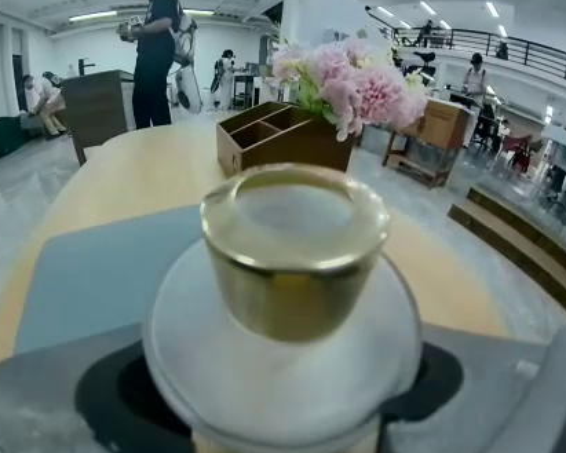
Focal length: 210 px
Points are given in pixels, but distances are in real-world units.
<question>Find the distance between the point at (284, 142) and the point at (83, 149).</question>
<answer>188.7 cm.</answer>
<question>Where in the image do you see a brown wooden box, and how far from the camera (in cm)?</question>
<answer>(274, 138), 21.8 cm</answer>
<question>Does the point at (152, 90) lie beyond 200 cm of the camera? Answer yes or no.</question>
<answer>No.</answer>
